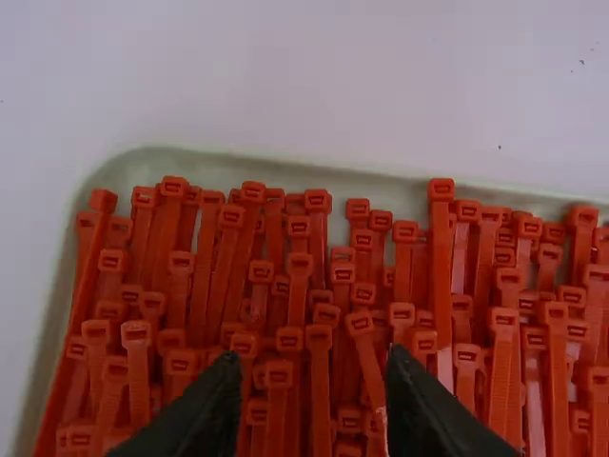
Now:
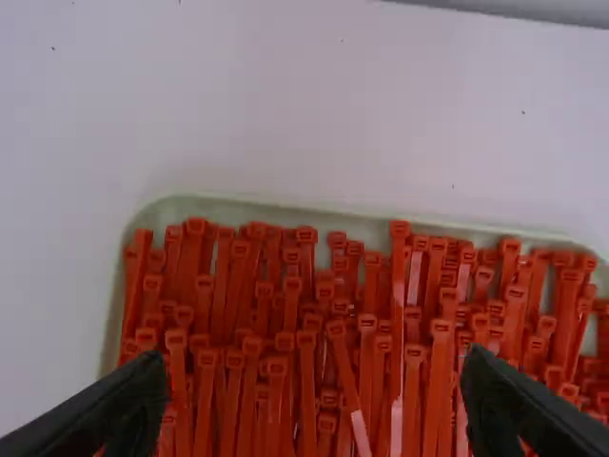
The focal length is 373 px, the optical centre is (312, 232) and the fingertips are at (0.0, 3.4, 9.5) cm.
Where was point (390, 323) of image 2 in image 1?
[433, 315]
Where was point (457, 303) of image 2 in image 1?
[519, 289]
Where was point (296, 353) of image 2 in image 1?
[305, 357]
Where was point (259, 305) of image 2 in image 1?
[254, 291]
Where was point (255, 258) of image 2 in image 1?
[250, 228]
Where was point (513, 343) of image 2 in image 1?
[598, 345]
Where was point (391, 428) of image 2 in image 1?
out of view
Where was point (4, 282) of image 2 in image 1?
out of view
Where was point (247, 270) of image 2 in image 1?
[240, 245]
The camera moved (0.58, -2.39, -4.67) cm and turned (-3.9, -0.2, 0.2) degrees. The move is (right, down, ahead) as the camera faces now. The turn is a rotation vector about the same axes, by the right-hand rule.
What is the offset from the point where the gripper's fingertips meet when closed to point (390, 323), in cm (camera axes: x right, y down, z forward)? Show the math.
Same point in image 1: (433, 315)
Lens distortion: small
Without the rotation = (433, 315) rotated by (3.9, 0.2, -0.2) degrees = (433, 288)
Parallax in x = 433 - 390 = 43 px
Pixels from centre = 433 - 312 = 121 px
Depth = (focal length * move right - pixels from centre * move ahead) / parallax = (373 * 0.58 - 121 * (-4.67)) / 43 = (216.34 - (-565.07)) / 43 = 781.41 / 43 = 18.2 cm
Right of the camera = (x - centre x) * depth / focal length = (390 - 312) * 18.2 / 373 = 3.8 cm
Down from the camera = (y - centre y) * depth / focal length = (323 - 232) * 18.2 / 373 = 4.4 cm
From the fingertips = (right, down, depth) - fingertips = (3.8, 4.4, 18.2) - (0.0, 3.4, 9.5) = (3.8, 1.0, 8.7) cm
If I closed now, would that point be between the fingertips? no
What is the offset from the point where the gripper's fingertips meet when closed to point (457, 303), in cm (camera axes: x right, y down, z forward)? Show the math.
Same point in image 1: (519, 289)
Lens distortion: small
Without the rotation = (519, 289) rotated by (3.9, 0.2, -0.2) degrees = (519, 263)
Parallax in x = 519 - 457 = 62 px
Pixels from centre = 519 - 312 = 207 px
Depth = (focal length * move right - pixels from centre * move ahead) / parallax = (373 * 0.58 - 207 * (-4.67)) / 62 = (216.34 - (-966.69)) / 62 = 1183.03 / 62 = 19.1 cm
Right of the camera = (x - centre x) * depth / focal length = (457 - 312) * 19.1 / 373 = 7.4 cm
Down from the camera = (y - centre y) * depth / focal length = (303 - 232) * 19.1 / 373 = 3.6 cm
From the fingertips = (right, down, depth) - fingertips = (7.4, 3.6, 19.1) - (0.0, 3.4, 9.5) = (7.4, 0.2, 9.6) cm
If I closed now, would that point be between the fingertips? no
